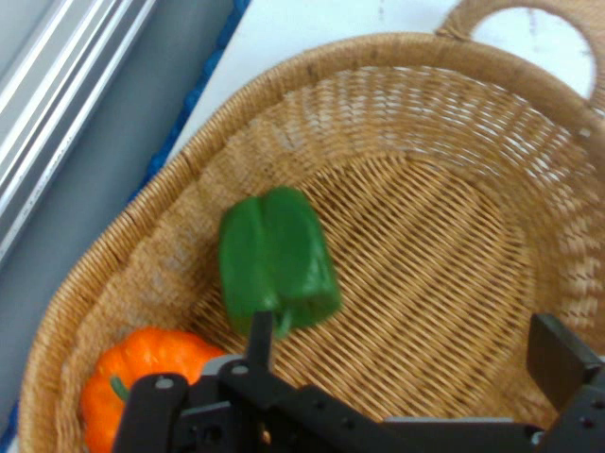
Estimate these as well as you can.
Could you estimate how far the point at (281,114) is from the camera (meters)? It's roughly 0.369 m from the lens.
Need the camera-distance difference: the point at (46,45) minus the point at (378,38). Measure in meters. It's 0.080 m farther away.
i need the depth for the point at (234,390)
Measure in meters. Around 0.121 m.
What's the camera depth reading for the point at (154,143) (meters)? Roughly 0.614 m from the viewpoint.
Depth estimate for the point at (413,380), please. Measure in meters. 0.343 m or so.
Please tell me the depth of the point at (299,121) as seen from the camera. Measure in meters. Maybe 0.377 m.
